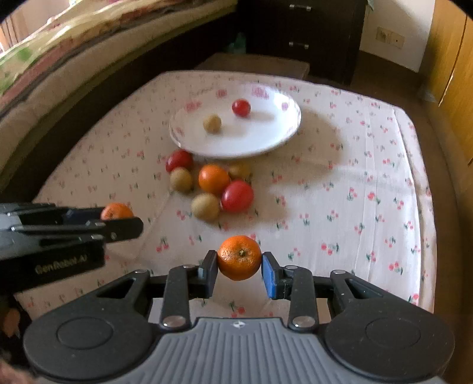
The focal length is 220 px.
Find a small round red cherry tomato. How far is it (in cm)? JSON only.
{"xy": [240, 107], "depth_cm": 30.5}
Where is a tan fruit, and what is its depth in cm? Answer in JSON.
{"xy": [204, 206], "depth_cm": 22.1}
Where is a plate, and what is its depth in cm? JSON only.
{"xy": [273, 122], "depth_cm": 30.7}
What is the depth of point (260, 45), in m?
0.861
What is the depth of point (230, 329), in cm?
5.4
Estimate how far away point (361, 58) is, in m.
0.956
